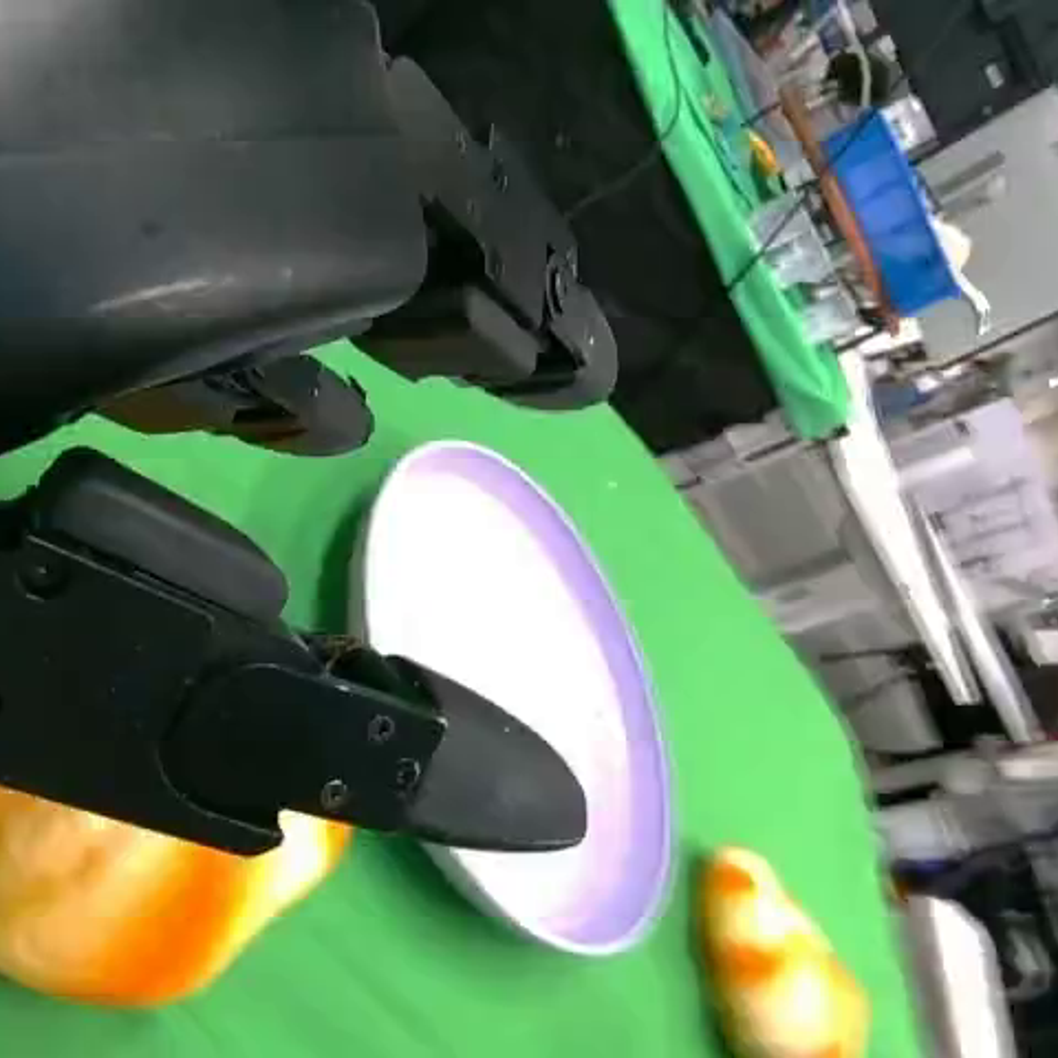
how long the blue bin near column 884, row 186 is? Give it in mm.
240 millimetres

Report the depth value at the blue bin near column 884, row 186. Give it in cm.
99.8 centimetres

